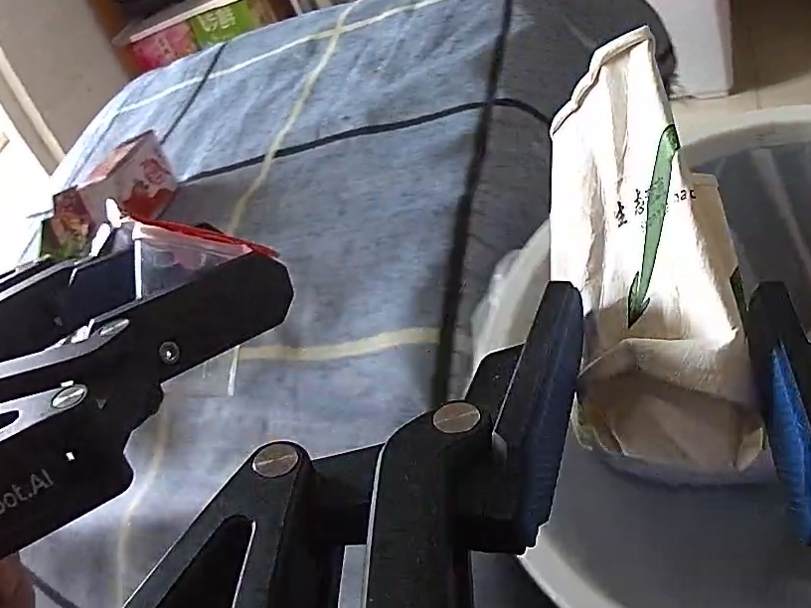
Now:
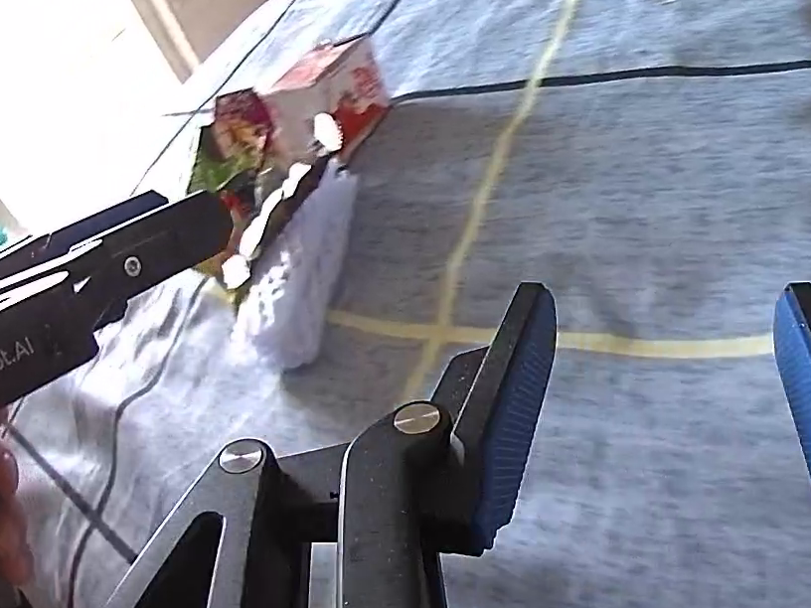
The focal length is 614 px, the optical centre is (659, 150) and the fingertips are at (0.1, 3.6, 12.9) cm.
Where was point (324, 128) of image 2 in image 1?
[111, 212]
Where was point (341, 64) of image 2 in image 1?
[131, 158]
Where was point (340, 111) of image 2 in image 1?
[133, 197]
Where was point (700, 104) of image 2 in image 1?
[374, 156]
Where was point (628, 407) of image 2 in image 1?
[285, 398]
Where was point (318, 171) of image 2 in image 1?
[108, 246]
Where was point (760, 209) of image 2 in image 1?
[389, 236]
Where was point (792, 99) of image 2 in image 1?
[441, 140]
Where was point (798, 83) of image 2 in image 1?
[451, 126]
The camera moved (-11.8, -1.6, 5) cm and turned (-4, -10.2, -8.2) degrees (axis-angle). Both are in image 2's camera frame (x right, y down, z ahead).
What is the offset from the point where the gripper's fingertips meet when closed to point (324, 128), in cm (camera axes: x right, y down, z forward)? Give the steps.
Same point in image 1: (111, 212)
Lens distortion: too large to triangulate
Estimated depth ≈ 25.8 cm
Right of the camera ≈ -15.8 cm
Down from the camera ≈ -1.0 cm
Offset = (right, down, depth) − fingertips = (-15.8, -1.0, 25.8) − (0.1, 3.6, 12.9) = (-15.9, -4.6, 12.9) cm
Would the fingertips close on that exact spot? no
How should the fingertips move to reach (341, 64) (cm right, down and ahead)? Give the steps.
Same point in image 1: (131, 158)
Lens distortion: too large to triangulate
Estimated depth ≈ 30.5 cm
Right of the camera ≈ -17.6 cm
Down from the camera ≈ -4.8 cm
Offset = (right, down, depth) − fingertips = (-17.6, -4.8, 30.5) − (0.1, 3.6, 12.9) = (-17.7, -8.4, 17.6) cm
Would the fingertips close on that exact spot? no
